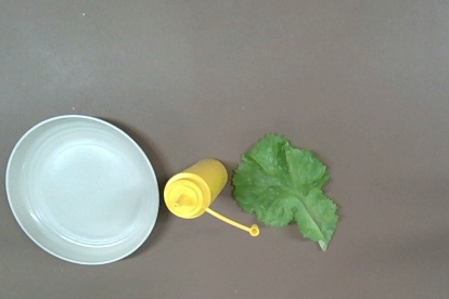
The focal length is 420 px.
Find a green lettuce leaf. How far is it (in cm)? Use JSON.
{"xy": [279, 178], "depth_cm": 54.5}
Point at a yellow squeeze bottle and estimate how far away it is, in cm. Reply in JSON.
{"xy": [190, 192], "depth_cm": 41.0}
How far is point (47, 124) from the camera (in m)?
0.517
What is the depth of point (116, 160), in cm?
54.5
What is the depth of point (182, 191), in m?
0.410
